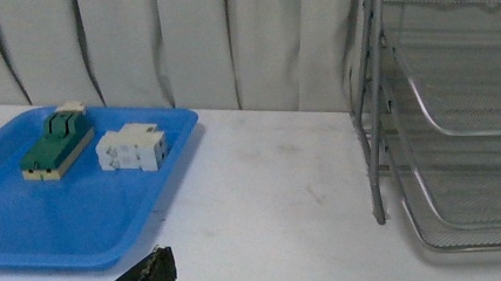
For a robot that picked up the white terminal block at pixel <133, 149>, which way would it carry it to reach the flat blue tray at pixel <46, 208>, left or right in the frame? left
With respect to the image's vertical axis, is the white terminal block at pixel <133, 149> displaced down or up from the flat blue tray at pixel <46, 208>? up
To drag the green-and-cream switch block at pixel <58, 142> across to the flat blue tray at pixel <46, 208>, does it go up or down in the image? down
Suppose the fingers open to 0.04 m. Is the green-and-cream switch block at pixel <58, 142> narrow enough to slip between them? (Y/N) N
